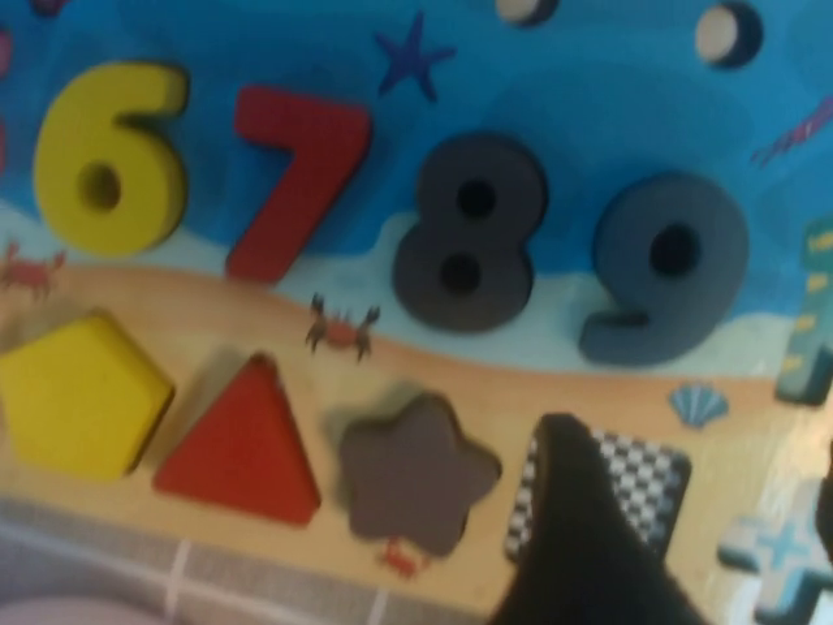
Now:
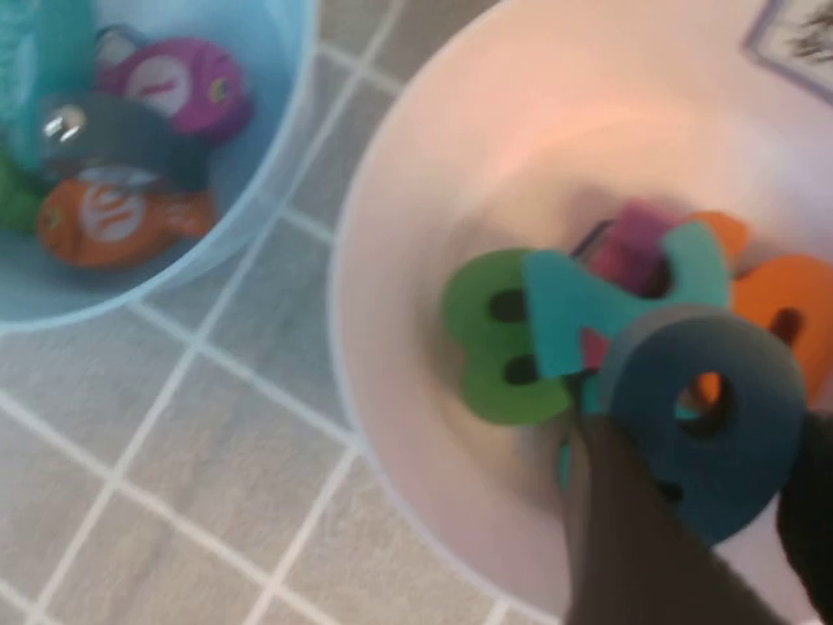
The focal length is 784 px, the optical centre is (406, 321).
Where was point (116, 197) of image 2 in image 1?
out of view
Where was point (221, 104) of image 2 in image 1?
out of view
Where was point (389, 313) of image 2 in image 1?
out of view
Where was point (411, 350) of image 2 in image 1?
out of view
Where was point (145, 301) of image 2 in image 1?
out of view
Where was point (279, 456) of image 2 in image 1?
out of view
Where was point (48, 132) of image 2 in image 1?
out of view
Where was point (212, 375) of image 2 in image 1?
out of view
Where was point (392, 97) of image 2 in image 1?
out of view
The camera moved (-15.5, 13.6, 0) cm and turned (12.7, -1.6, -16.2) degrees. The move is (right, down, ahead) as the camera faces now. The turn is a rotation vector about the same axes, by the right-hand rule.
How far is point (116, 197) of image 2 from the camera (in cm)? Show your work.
Match in image 1: out of view, so can't triangulate
Estimated depth ≈ 18.5 cm
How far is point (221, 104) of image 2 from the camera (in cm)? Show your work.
Match in image 1: out of view, so can't triangulate
Estimated depth ≈ 18.4 cm
